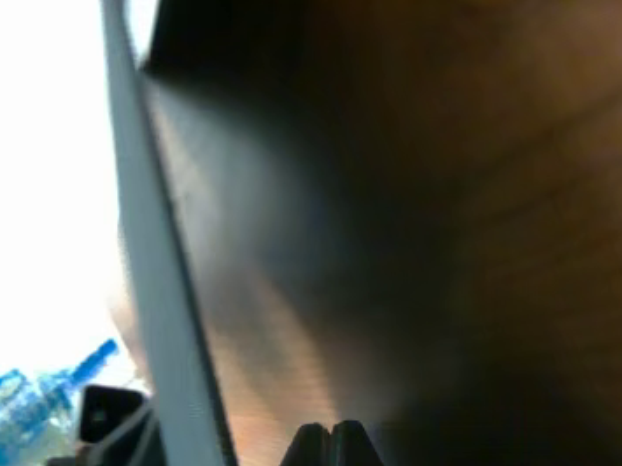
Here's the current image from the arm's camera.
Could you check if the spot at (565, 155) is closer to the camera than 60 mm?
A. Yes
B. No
B. No
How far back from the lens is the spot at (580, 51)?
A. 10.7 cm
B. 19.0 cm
A. 10.7 cm
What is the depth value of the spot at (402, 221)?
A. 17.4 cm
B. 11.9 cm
A. 17.4 cm
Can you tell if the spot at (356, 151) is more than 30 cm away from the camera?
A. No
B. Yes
A. No
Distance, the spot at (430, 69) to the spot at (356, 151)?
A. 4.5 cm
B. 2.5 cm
A. 4.5 cm
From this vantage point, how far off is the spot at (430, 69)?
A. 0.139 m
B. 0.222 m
A. 0.139 m
